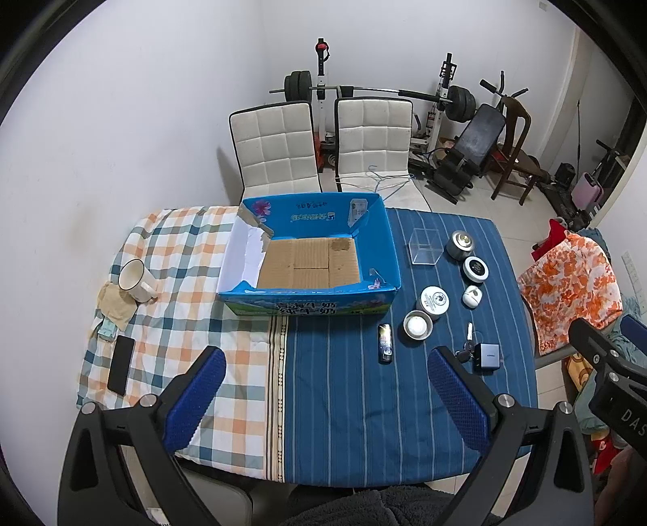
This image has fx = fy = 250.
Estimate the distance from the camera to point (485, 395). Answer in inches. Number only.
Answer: 2.8
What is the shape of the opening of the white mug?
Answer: Round
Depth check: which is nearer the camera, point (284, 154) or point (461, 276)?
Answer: point (461, 276)
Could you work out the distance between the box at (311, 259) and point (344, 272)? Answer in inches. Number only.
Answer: 3.4
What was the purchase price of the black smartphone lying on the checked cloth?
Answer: The price of the smartphone cannot be determined from the photo.
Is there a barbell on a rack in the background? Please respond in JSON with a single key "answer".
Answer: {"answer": "yes"}
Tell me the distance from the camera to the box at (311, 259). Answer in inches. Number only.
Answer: 23.3
